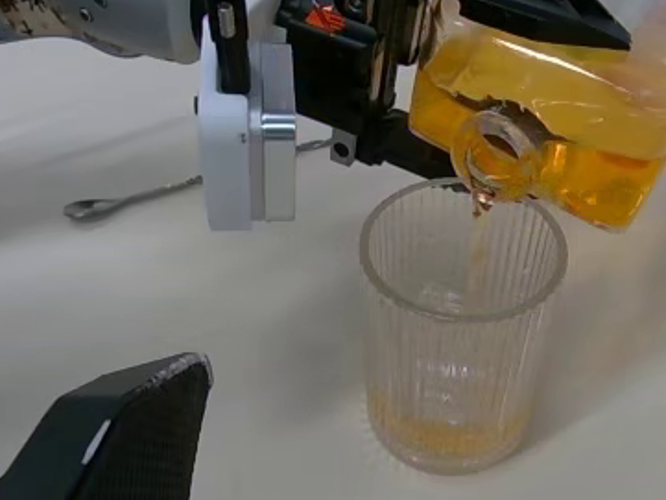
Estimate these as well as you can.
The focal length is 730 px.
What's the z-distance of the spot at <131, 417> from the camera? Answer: 75 mm
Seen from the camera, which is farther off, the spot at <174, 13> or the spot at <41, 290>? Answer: The spot at <41, 290>
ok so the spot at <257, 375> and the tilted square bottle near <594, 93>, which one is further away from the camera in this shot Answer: The spot at <257, 375>
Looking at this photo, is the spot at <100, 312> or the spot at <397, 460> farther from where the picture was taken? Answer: The spot at <100, 312>
